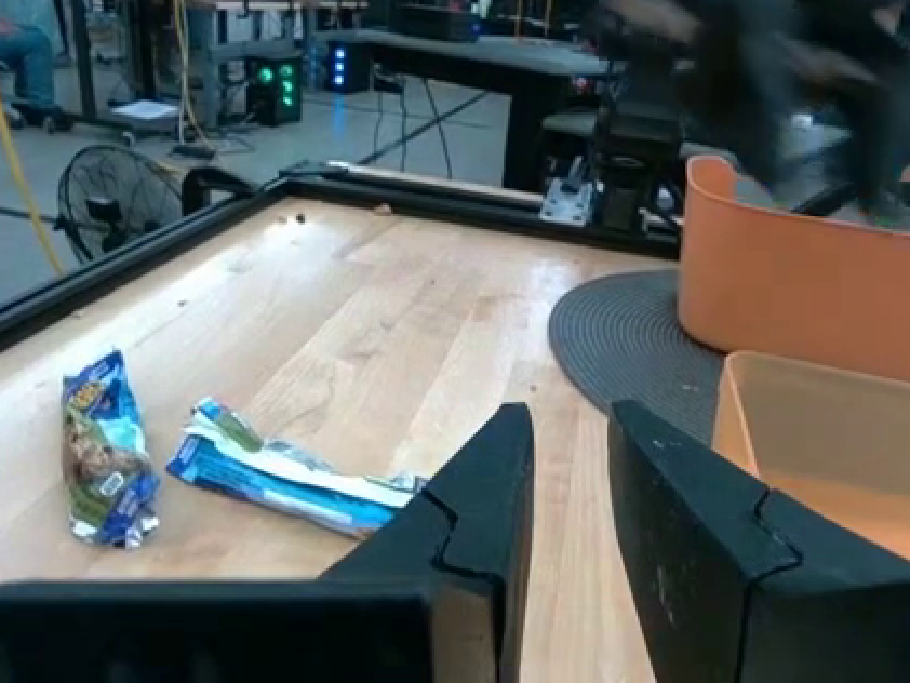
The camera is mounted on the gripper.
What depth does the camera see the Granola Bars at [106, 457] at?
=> Roughly 11.8 in.
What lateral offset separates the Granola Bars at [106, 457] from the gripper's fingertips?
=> My estimate is 7.1 in left.
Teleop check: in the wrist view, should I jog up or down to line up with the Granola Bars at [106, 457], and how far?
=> About 4.3 in down.
